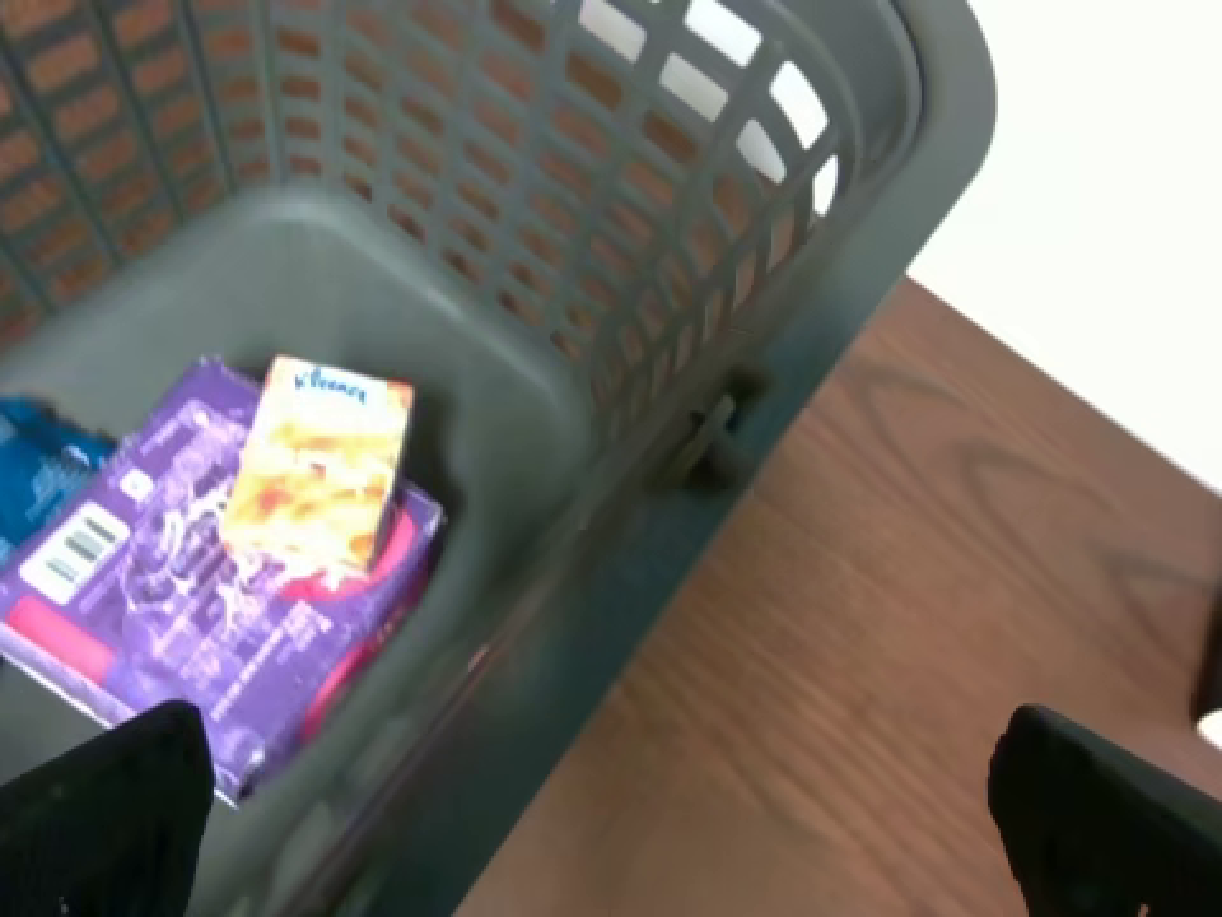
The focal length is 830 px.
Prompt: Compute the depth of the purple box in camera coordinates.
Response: ~11.3 inches

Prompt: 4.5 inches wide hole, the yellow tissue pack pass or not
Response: yes

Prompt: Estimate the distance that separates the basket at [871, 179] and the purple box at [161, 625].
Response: ~10.5 inches

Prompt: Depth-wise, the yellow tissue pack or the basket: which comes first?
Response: the basket

